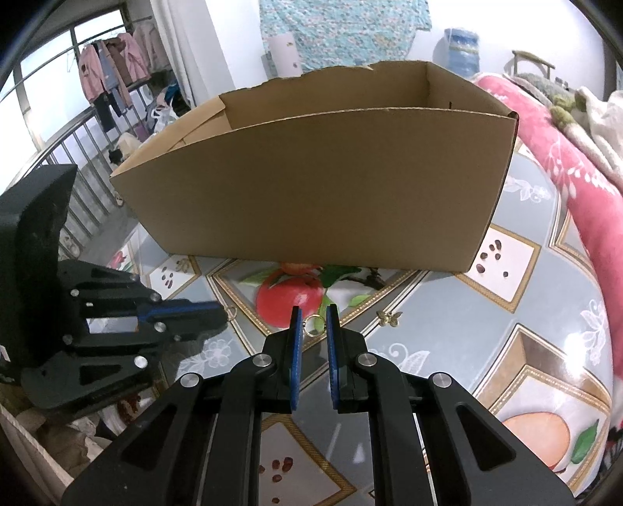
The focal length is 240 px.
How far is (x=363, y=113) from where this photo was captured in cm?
8.1

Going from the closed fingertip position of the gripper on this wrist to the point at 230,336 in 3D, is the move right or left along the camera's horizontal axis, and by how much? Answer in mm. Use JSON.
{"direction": "left", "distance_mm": 64}

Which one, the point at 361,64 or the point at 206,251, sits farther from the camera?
the point at 361,64

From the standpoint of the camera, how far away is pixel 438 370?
0.371ft

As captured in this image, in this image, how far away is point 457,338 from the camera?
121 millimetres

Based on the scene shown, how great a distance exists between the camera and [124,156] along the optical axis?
109.8 cm

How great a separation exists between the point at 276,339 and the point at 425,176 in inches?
3.84

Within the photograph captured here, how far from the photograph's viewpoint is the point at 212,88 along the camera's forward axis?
132.6 cm

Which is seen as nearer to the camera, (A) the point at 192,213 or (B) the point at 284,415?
(B) the point at 284,415

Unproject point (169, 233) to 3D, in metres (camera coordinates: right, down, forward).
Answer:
(-0.142, -0.021, 0.196)

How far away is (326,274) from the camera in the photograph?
17.4 cm

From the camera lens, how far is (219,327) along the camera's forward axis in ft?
0.50

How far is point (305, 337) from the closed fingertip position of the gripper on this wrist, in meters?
0.03

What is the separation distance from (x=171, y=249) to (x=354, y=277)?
0.19m

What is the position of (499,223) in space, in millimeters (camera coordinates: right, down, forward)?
(154, -28, 159)

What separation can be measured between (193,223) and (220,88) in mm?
1767

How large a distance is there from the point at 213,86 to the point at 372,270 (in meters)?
1.88

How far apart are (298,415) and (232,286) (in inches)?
4.47

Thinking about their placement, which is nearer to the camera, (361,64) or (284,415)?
(284,415)

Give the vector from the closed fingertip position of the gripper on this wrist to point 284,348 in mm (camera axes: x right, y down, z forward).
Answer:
(-15, 0, -40)

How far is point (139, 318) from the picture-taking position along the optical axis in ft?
0.36

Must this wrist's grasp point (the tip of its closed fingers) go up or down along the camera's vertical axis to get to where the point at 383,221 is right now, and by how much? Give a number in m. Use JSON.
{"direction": "up", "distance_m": 0.056}

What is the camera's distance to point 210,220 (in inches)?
6.42

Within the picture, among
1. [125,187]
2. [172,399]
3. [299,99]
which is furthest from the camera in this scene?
[299,99]

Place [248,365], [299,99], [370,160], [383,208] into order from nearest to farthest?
[248,365]
[370,160]
[383,208]
[299,99]

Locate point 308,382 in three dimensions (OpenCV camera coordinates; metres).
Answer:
(-0.005, 0.074, 0.127)

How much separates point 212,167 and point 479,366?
192 millimetres
